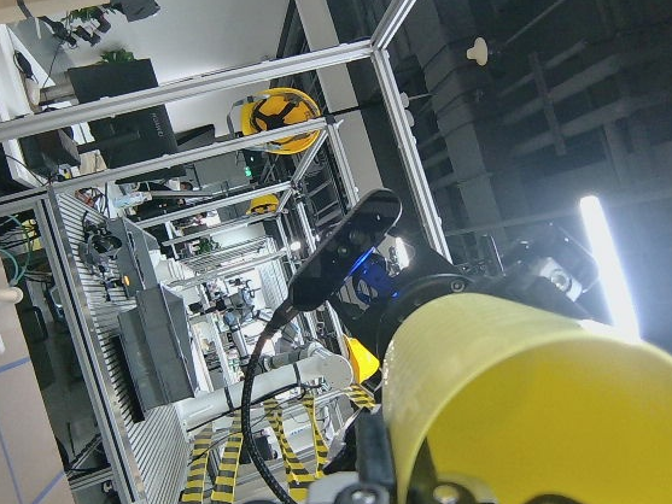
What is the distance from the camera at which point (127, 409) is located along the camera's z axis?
1803mm

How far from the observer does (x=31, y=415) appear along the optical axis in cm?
108.7

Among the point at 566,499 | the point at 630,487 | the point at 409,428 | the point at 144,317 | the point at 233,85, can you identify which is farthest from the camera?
the point at 144,317

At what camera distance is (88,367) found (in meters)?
1.66

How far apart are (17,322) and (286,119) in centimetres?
109.2

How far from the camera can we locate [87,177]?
1.75 m

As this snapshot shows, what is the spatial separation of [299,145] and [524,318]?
1.83 meters

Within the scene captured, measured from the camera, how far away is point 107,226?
219.2cm

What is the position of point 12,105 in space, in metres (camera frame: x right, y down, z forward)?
(-1.053, -0.478, 1.831)

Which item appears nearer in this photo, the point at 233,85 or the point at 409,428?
the point at 409,428

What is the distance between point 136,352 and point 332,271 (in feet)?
5.69

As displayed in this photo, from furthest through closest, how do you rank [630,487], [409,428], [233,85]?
[233,85] > [630,487] > [409,428]

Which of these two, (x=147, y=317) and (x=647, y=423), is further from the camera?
(x=147, y=317)

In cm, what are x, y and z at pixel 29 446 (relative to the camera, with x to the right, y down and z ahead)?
(-56.1, 35.7, 103.3)

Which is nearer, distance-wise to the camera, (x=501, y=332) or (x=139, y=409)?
(x=501, y=332)

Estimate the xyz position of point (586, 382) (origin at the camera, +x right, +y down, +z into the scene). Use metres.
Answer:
(0.072, 0.038, 0.160)

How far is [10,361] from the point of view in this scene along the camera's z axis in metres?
1.05

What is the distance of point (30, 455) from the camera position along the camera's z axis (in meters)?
1.02

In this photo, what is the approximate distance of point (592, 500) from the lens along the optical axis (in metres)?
0.17

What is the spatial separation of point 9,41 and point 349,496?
7.800 feet

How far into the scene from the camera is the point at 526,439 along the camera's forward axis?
0.18 m

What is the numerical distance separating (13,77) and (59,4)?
0.30m

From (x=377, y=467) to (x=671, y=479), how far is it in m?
0.08
